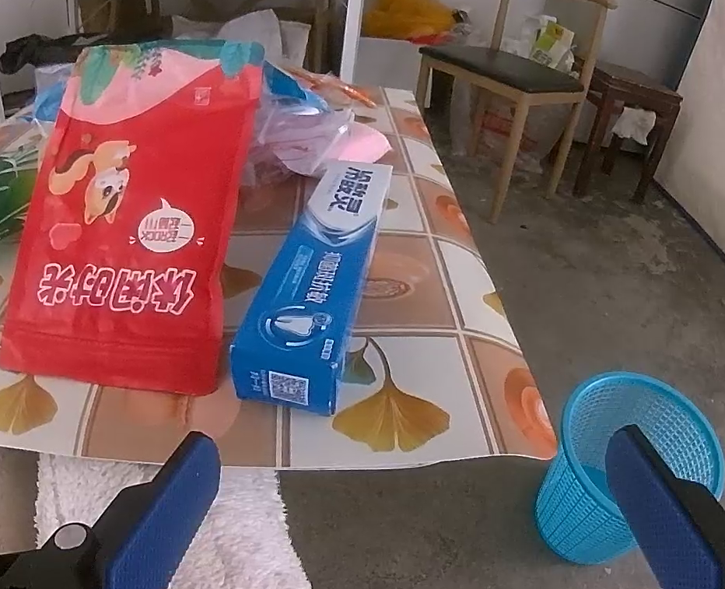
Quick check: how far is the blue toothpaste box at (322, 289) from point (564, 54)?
approx. 189.9 centimeters
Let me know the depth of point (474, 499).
approx. 68.0 centimeters
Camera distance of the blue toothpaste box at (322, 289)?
approx. 22.9 centimeters
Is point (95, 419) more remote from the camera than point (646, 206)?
no
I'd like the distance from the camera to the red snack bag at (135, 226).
approx. 21.3 centimeters
